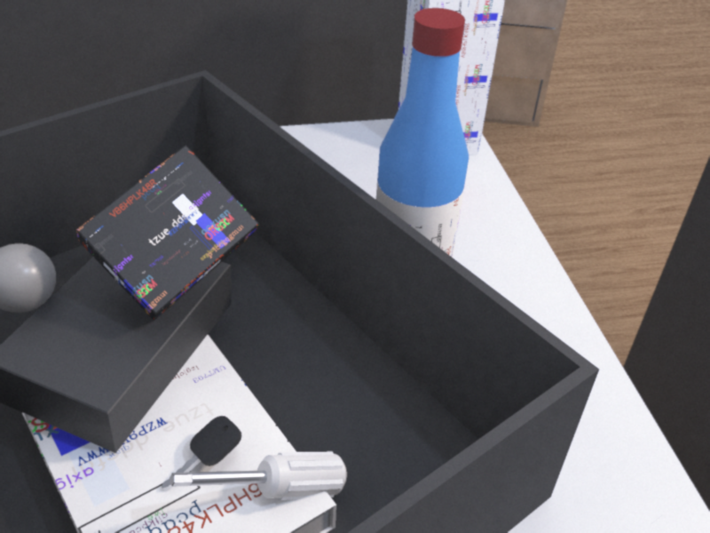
distance from the box located at (167, 232) to the point at (582, 43) is roughly 86.4 inches
A straight line from the point at (98, 398) to the bottle located at (428, 134) would be 9.9 inches long.
The point at (71, 162) appears at a camera distance of 22.8 inches.
